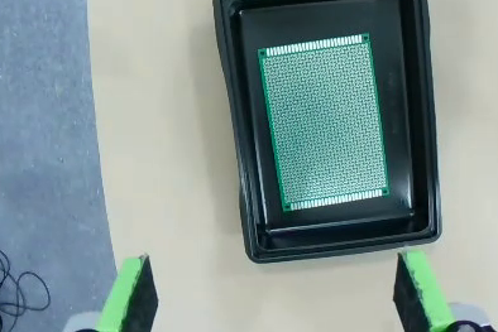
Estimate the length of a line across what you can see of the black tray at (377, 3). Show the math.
True span ≈ 13.3 cm
Opposite edges: (233, 124), (432, 103)
Span in the image = √((432 - 233)² + (124 - 103)²) = 200 px
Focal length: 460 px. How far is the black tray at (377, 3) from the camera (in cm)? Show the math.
Distance = focal length · true span / span in the image = 460 · 13.3 / 200 = 30.6 cm
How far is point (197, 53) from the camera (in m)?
0.320
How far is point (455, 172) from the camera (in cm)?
33.0
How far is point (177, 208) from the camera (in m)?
0.336
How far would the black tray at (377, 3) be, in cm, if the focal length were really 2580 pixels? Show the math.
Distance = focal length · true span / span in the image = 2580 · 13.3 / 200 = 171.6 cm
